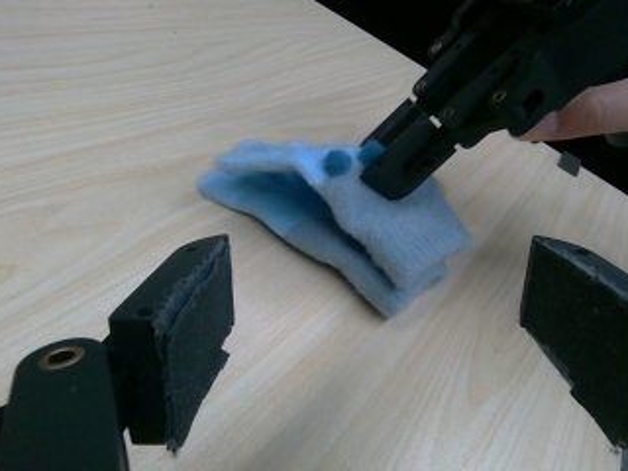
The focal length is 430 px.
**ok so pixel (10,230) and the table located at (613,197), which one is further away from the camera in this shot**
That's the table located at (613,197).

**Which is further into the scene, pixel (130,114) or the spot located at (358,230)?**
Pixel (130,114) is deeper.

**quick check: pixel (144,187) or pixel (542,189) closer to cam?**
pixel (144,187)

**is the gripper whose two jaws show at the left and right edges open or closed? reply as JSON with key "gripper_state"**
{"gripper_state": "open"}

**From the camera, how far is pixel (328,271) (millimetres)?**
Maybe 212 mm.

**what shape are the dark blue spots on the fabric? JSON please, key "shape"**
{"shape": "round"}

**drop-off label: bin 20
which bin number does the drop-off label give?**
bin 20

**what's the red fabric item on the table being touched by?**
The fabric item is blue, not red, and a black gripper-like tool is touching it.

